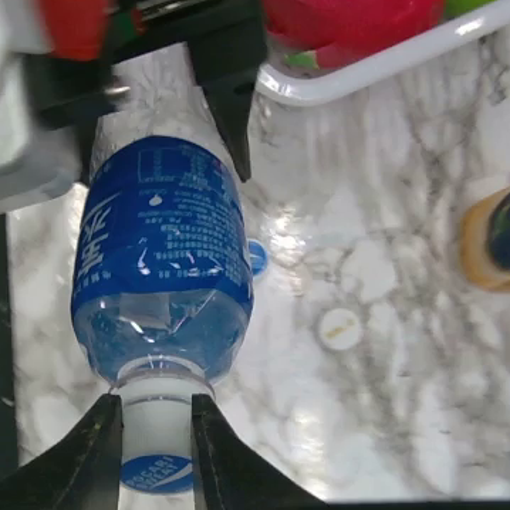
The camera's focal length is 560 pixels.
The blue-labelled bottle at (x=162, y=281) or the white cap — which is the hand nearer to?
white cap
